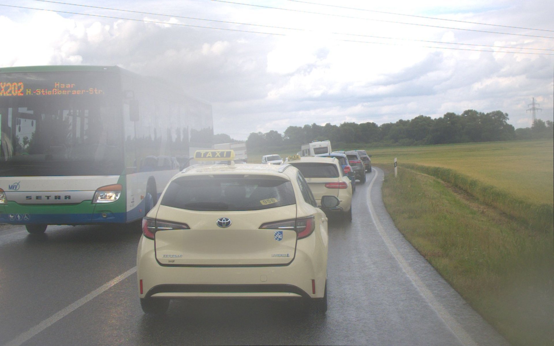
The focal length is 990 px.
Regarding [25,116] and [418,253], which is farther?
[25,116]

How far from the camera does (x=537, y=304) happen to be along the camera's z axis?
400 inches

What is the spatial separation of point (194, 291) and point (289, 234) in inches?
36.4

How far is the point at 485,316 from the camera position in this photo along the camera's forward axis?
950cm

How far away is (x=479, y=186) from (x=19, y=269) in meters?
33.7

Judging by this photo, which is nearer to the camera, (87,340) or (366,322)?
(87,340)

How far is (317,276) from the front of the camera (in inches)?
328

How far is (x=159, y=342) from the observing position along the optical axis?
8159 mm

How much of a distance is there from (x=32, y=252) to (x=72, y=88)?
3535 mm

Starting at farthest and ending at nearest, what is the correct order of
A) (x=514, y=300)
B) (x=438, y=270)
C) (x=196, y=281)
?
(x=438, y=270) > (x=514, y=300) > (x=196, y=281)

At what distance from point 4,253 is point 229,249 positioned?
831 cm

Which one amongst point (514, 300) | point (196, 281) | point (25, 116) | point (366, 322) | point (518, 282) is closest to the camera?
point (196, 281)

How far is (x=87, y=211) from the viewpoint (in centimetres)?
1767

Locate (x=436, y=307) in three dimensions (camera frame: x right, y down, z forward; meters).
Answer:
(1.62, 1.37, 9.92)

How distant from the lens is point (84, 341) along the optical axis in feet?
27.0

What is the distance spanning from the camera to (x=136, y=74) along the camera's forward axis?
1783cm

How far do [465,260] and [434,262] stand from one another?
446 millimetres

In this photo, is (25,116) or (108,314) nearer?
(108,314)

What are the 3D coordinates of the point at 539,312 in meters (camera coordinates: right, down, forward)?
(2.55, 1.37, 9.55)

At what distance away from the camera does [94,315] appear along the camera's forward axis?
9581 millimetres

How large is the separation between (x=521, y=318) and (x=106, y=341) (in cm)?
371

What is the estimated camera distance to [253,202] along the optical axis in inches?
404

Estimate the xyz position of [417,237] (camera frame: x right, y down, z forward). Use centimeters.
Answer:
(263, 125, 1833)
